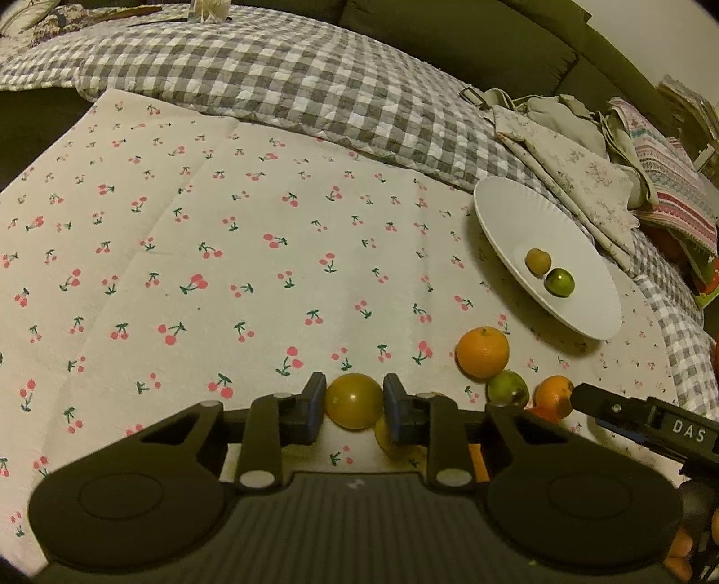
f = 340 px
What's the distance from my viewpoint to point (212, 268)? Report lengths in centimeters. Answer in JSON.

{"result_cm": 19.9}

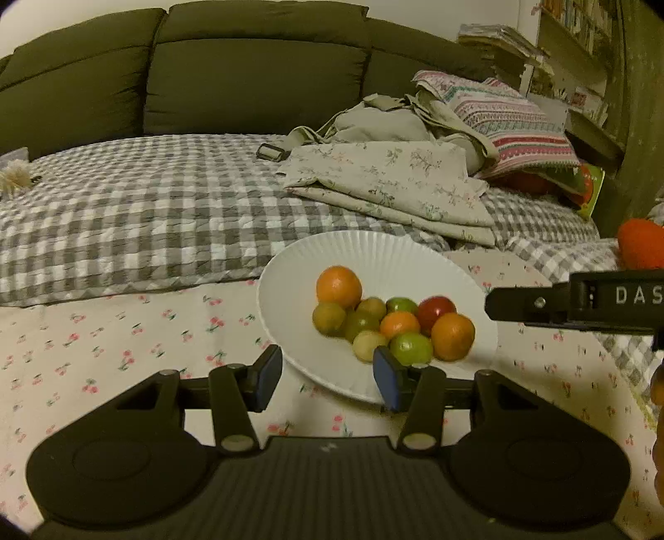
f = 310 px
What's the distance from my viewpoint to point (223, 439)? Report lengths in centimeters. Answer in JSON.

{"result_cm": 6.1}

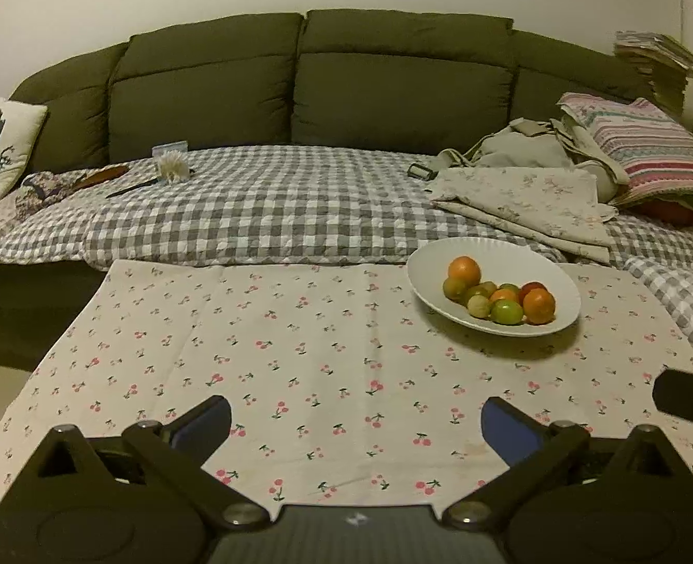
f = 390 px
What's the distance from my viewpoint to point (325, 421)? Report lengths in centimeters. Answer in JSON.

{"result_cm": 30.5}

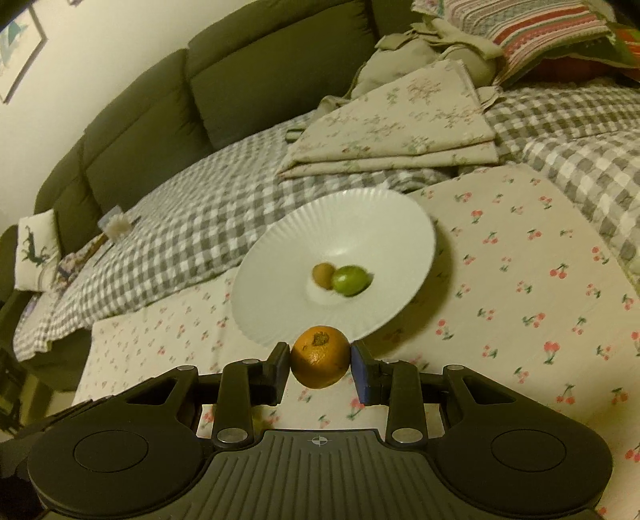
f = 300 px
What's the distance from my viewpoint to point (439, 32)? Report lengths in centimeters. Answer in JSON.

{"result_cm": 41.4}

